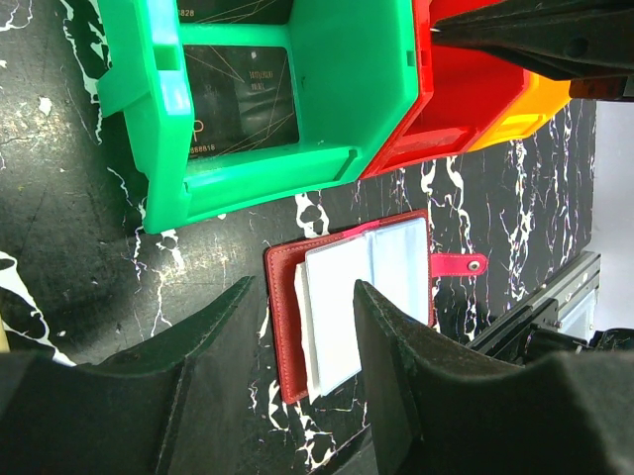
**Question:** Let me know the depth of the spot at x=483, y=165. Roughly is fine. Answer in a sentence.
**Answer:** Seen from the camera, the spot at x=483, y=165 lies at a depth of 38 cm.

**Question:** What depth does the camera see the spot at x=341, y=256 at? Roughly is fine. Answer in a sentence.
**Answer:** The z-distance from the camera to the spot at x=341, y=256 is 25 cm.

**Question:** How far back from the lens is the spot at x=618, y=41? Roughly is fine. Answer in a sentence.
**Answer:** The range from the camera to the spot at x=618, y=41 is 15 cm.

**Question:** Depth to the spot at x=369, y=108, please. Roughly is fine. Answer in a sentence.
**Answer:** The camera sees the spot at x=369, y=108 at a depth of 19 cm.

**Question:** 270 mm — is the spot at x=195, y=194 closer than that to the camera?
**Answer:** Yes.

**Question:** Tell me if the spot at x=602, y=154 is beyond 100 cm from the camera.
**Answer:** No.

